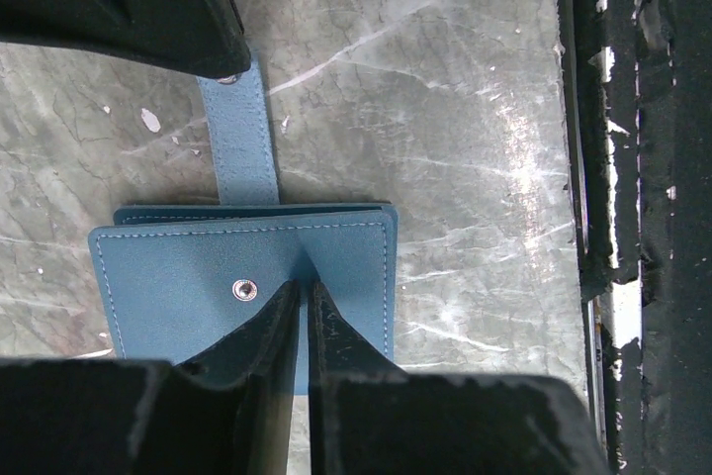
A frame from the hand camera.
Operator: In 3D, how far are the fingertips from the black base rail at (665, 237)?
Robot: 5.1 inches.
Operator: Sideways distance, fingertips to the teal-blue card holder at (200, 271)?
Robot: Left: 1.4 inches.
